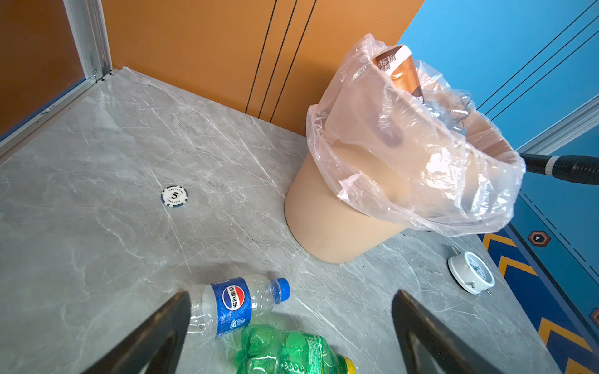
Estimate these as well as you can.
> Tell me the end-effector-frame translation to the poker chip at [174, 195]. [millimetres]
Left 193 millimetres, down 87 millimetres, forward 247 millimetres.
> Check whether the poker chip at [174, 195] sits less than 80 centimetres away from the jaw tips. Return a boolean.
True
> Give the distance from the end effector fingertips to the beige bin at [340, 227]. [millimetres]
231 millimetres.
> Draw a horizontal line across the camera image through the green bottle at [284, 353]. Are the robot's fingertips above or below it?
Above.
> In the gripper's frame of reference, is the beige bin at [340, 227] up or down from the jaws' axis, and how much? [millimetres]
Down 107 millimetres.
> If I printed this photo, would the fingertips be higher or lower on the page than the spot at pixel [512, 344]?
Higher.
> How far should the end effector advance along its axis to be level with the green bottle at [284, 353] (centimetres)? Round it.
7 centimetres.
